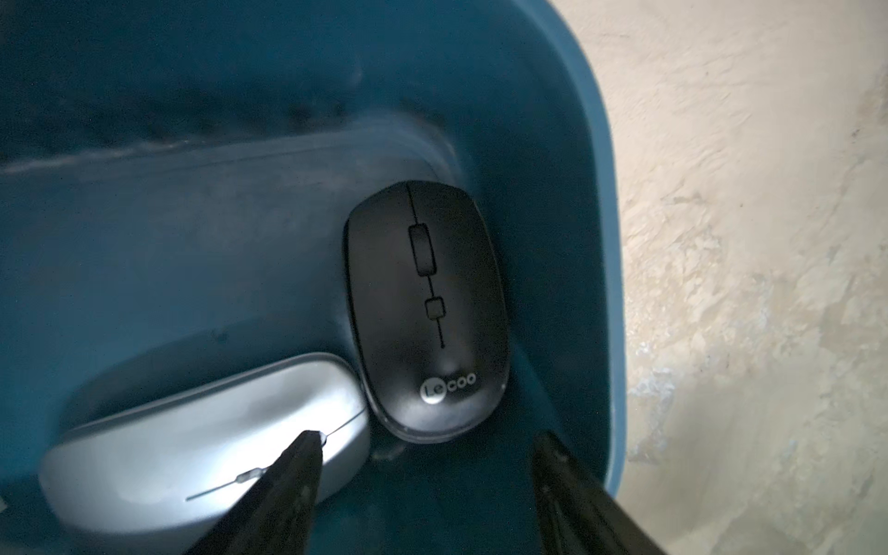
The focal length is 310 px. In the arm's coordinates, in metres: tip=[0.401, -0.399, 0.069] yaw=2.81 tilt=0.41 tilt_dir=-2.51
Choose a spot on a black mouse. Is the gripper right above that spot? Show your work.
Black mouse: at (430, 324)
Going straight down, the gripper lands at: (420, 415)
Error right in the picture ≈ 0.004 m
Error up in the picture ≈ 0.030 m
Picture right, in the arm's axes = (cos(yaw), sin(yaw)) = (cos(2.81), sin(2.81)) = (-0.946, 0.326)
Picture up, in the arm's axes = (-sin(yaw), cos(yaw)) = (-0.326, -0.946)
Move = error right × picture right + error up × picture up = 0.004 × (-0.946, 0.326) + 0.030 × (-0.326, -0.946) = (-0.014, -0.027) m
Target = tip + move = (0.401, -0.399) + (-0.014, -0.027) = (0.387, -0.426) m
Distance to move = √((-0.014)² + (-0.027)²) = 0.030 m
Lined up (within 0.02 m)? 0.030 ≥ 0.02, so no
